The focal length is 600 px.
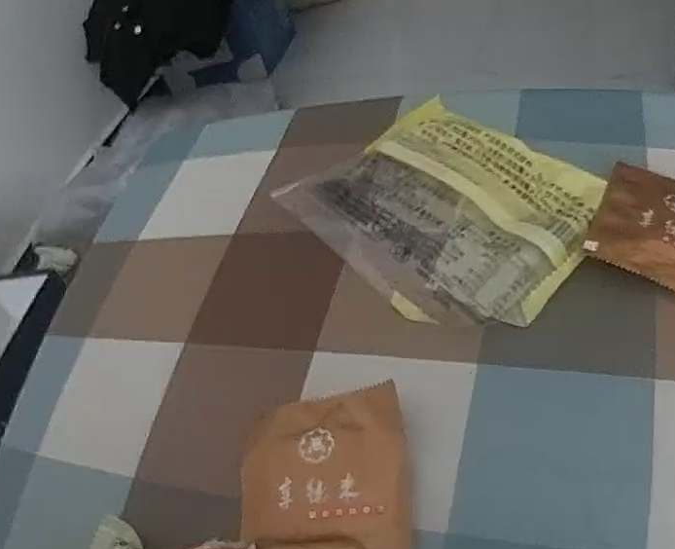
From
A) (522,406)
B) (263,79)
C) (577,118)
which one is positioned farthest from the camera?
(263,79)

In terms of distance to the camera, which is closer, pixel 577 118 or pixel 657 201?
pixel 657 201

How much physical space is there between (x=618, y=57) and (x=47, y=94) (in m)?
1.113

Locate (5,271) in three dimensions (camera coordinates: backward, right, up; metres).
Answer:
(-1.022, -0.632, 0.039)

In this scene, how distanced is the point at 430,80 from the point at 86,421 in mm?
1034

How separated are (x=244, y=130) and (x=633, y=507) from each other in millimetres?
291

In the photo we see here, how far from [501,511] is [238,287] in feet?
0.500

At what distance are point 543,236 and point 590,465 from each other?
0.088 meters

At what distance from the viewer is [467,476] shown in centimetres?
18.3

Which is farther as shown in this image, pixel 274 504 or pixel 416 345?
pixel 416 345

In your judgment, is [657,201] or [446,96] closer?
[657,201]

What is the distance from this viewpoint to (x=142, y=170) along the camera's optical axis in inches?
14.39

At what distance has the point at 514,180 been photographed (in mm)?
245

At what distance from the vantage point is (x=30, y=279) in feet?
2.541

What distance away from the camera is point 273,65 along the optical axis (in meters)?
1.348

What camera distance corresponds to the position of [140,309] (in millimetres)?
282

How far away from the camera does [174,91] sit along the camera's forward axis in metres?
1.372

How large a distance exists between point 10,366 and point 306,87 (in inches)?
32.79

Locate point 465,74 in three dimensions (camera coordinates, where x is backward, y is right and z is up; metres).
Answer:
(-1.119, 0.234, 0.401)

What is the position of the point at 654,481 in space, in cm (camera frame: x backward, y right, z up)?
(-16.1, 9.9, -6.2)

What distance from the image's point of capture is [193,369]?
9.75 inches

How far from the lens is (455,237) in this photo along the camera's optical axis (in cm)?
22.7

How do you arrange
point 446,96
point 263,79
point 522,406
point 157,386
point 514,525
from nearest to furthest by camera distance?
point 514,525 < point 522,406 < point 157,386 < point 446,96 < point 263,79
